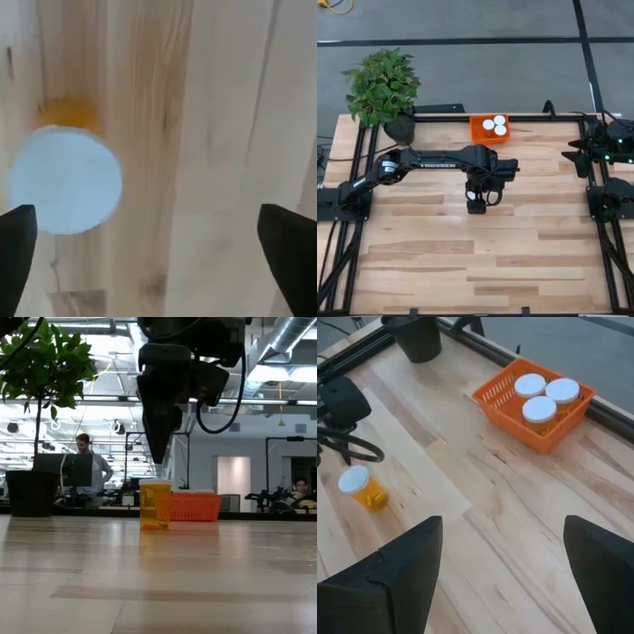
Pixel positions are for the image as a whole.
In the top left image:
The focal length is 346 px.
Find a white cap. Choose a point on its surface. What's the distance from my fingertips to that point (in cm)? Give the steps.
Where the fingertips would meet: at (151, 221), depth: about 11.0 cm
White cap: at (64, 179), depth: about 13.3 cm
Forward = object depth - fingertip depth = 13.3 - 11.0 = 2.3 cm
Right of the fingertips: about -3.1 cm
Down from the fingertips: about -1.2 cm
Distance = sqrt(forward^2 + right^2 + down^2) = sqrt(2.3^2 + (-3.1)^2 + (-1.2)^2) = 4.0 cm
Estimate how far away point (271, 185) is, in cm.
22.4
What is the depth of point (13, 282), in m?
0.089
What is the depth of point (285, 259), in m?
0.091
